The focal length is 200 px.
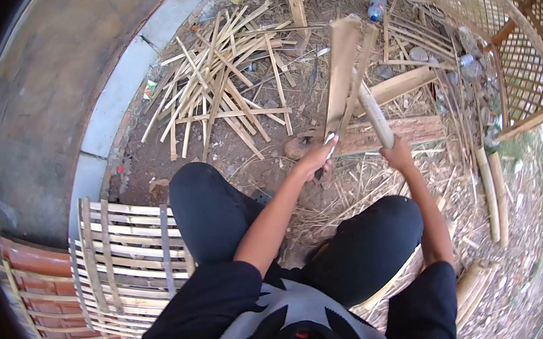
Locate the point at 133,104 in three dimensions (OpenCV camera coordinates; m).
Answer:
(-0.738, -0.335, 0.847)

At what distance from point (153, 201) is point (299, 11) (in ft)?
3.433

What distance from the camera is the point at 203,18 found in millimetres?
911

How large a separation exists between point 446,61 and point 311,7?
0.821 m

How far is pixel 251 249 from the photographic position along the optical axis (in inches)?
14.14

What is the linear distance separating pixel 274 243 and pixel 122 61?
0.994 m

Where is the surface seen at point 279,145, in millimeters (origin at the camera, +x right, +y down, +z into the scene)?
(32, -92, 786)

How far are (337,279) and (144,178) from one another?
89.7cm

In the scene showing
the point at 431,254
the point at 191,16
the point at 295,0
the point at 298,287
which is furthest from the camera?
the point at 191,16

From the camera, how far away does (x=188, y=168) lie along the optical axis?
1.140 ft

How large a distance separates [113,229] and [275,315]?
2.478ft

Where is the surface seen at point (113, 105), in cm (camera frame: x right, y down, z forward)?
(-77.2, -30.3, 72.3)

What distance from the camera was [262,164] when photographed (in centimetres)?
78.5

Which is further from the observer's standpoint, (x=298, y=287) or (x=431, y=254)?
(x=298, y=287)

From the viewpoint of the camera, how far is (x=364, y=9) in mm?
784

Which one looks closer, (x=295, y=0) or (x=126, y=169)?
(x=295, y=0)

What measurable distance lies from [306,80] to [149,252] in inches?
38.52

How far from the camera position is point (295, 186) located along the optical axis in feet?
1.429

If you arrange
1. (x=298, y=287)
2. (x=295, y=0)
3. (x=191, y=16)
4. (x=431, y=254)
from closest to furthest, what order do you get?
(x=431, y=254) → (x=298, y=287) → (x=295, y=0) → (x=191, y=16)

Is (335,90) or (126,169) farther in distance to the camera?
(126,169)

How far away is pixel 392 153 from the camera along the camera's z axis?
46.5 centimetres

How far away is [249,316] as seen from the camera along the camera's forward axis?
0.753ft

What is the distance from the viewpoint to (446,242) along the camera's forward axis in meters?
0.265
